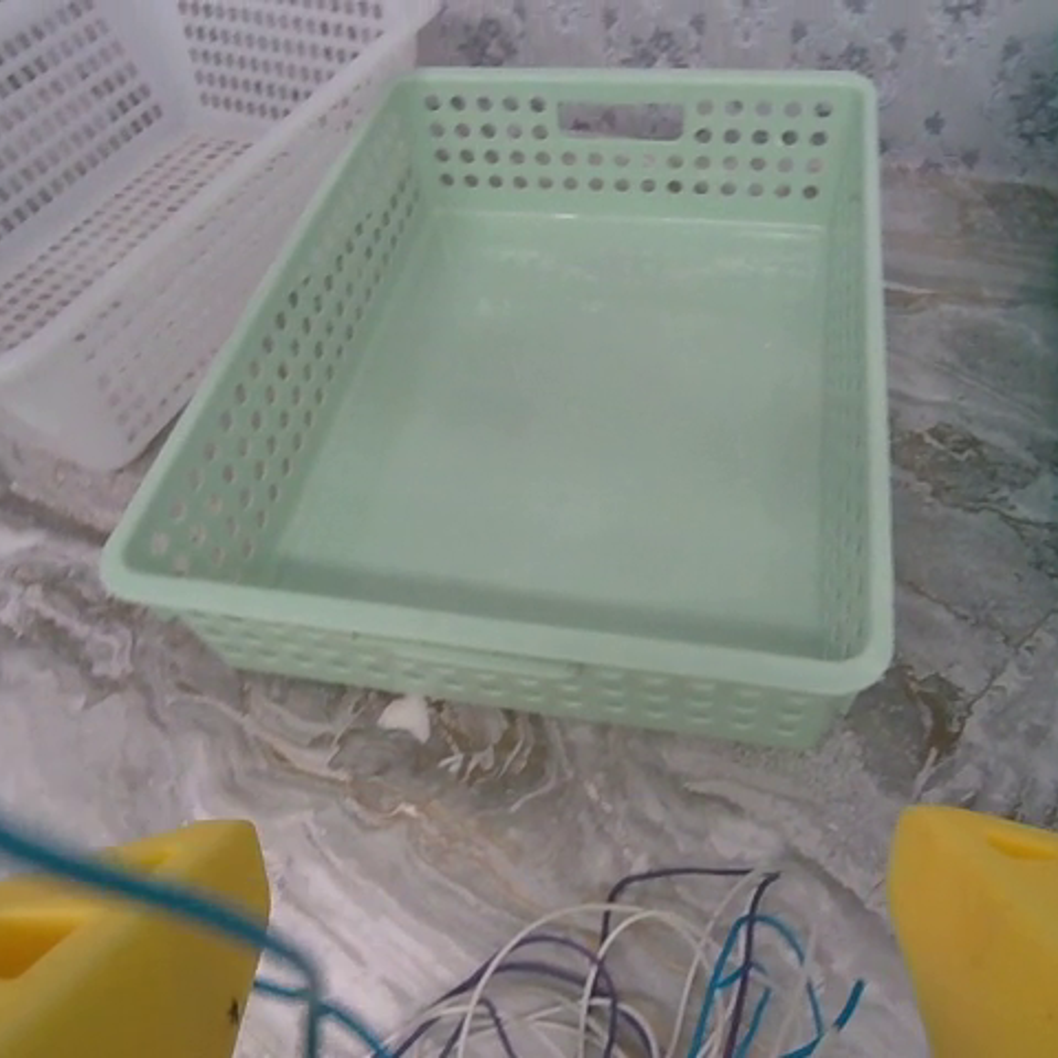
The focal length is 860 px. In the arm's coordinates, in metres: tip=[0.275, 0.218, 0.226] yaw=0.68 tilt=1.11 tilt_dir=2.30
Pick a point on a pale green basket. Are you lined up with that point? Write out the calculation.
Pale green basket: pixel (521, 651)
Going straight down, the gripper lands: below the image
Offset right in the image ≈ -0.027 m
Offset up in the image ≈ 0.099 m
Image right, in the arm's axes = (cos(yaw), sin(yaw)) = (cos(0.68), sin(0.68)) = (0.778, 0.629)
Image up, in the arm's axes = (-sin(yaw), cos(yaw)) = (-0.629, 0.778)
Move = offset right × image right + offset up × image up = -0.027 × (0.778, 0.629) + 0.099 × (-0.629, 0.778) = (-0.083, 0.060) m
Target = tip + move = (0.275, 0.218) + (-0.083, 0.060) = (0.192, 0.278) m
Length of the move = √((-0.083)² + 0.060²) = 0.102 m
Lined up (within 0.02 m)? 0.102 ≥ 0.02, so no
